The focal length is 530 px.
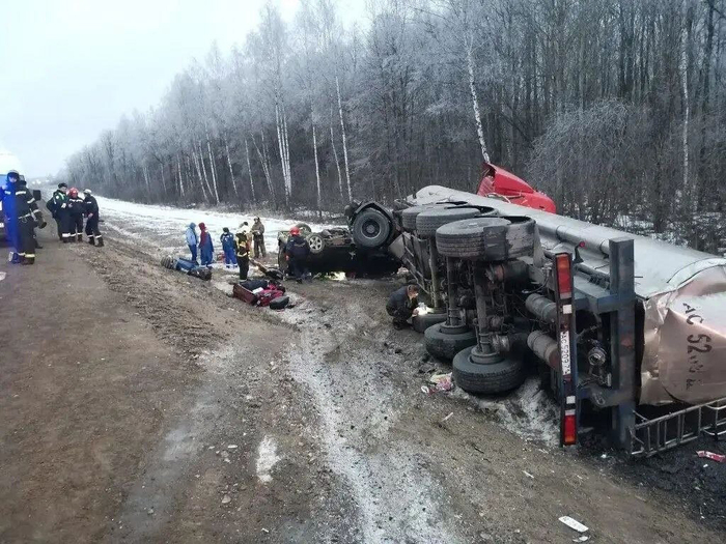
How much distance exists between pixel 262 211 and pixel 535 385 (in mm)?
27246

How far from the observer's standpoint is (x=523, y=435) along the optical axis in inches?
178

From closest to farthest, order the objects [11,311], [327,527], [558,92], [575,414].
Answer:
[327,527] < [575,414] < [11,311] < [558,92]

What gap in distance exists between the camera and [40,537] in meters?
3.13

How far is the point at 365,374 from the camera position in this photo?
6043mm

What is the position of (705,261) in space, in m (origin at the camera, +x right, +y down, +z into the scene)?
(2.42, -0.07, 3.77)

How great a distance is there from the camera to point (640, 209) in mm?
11961

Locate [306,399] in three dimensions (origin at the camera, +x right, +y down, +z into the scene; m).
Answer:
(-0.55, 1.25, 5.24)

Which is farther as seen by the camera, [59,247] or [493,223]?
[59,247]

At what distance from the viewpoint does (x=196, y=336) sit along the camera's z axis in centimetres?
671

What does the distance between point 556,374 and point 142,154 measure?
223ft

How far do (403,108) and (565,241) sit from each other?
62.5 feet

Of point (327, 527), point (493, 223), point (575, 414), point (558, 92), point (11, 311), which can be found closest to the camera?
point (327, 527)

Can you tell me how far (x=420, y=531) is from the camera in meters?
3.25

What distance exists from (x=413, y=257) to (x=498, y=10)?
50.8 ft

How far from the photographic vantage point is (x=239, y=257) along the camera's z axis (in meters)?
11.3

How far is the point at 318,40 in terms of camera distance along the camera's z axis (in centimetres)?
2698

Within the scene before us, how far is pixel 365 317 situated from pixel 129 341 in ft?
11.7

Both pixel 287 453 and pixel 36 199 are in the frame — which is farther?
pixel 36 199

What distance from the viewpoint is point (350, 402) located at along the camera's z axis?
5223 mm

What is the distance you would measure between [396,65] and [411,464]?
20.1 m

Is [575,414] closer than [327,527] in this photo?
No

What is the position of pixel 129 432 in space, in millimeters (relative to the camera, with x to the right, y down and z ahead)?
(-1902, 1308, 4340)
